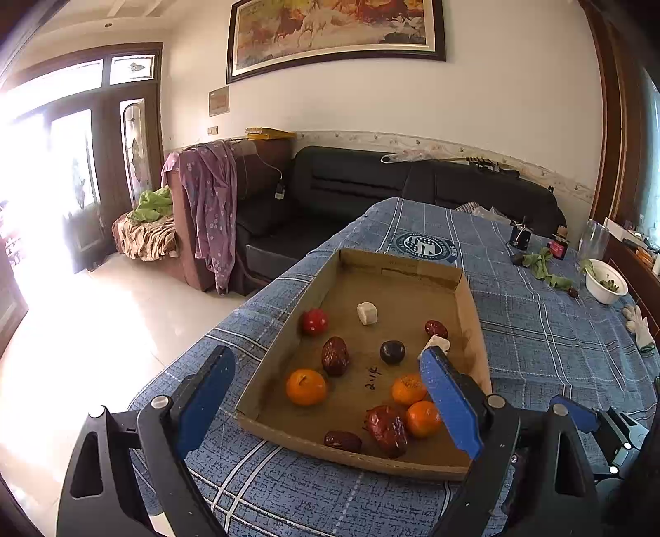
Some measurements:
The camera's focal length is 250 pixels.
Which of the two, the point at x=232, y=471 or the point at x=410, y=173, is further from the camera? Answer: the point at x=410, y=173
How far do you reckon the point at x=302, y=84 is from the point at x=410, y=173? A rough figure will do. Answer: 4 feet
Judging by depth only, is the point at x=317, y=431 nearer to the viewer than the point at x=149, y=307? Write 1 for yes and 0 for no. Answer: 1
